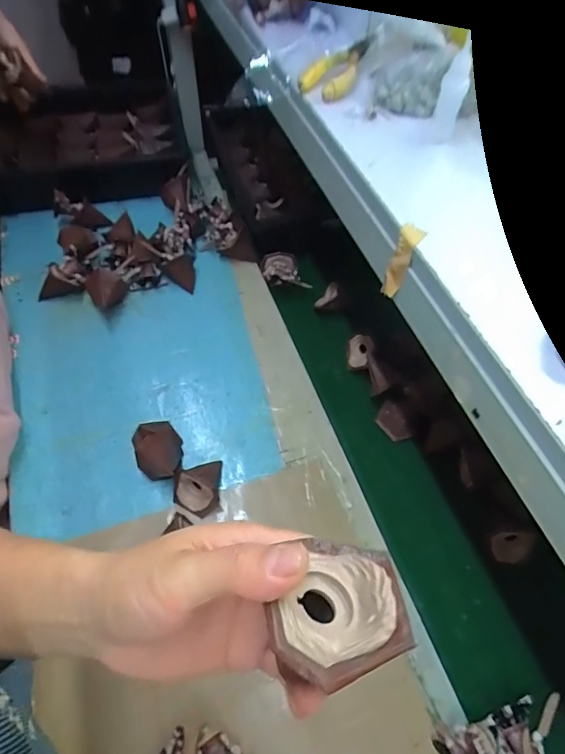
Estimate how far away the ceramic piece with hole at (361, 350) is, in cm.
70.3
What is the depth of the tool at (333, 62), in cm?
45.5
